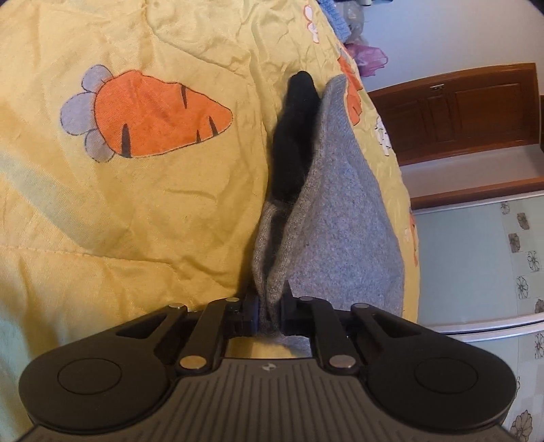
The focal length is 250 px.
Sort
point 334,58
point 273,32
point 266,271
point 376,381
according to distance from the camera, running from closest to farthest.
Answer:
1. point 376,381
2. point 266,271
3. point 273,32
4. point 334,58

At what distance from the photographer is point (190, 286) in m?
0.116

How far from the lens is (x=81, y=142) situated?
77 mm

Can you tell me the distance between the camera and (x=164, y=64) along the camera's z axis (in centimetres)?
11.0

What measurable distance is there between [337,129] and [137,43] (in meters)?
0.204

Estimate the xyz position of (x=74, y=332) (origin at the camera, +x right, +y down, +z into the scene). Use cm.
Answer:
(-7.3, 3.9, 6.9)

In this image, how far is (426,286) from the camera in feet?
3.804

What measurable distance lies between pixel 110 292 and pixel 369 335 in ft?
0.314

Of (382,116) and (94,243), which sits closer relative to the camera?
(94,243)

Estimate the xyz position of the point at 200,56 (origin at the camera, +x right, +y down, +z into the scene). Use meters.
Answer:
(-0.043, -0.108, 0.132)

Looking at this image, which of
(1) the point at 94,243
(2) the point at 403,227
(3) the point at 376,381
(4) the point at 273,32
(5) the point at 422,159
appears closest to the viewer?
(3) the point at 376,381

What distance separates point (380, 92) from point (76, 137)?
2285 millimetres

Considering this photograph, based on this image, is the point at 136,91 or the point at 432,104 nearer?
the point at 136,91

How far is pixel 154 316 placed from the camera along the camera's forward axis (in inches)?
3.20

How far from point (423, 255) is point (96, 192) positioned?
1.537 meters

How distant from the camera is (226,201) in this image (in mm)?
138

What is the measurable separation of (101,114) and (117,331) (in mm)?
87

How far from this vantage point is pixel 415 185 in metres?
2.220

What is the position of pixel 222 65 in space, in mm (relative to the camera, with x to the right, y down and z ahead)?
(-31, -110, 147)

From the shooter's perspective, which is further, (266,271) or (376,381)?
(266,271)

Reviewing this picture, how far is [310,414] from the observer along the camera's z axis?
0.042 m

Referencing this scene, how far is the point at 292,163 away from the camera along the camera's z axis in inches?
6.84

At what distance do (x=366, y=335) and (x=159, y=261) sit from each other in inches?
3.47
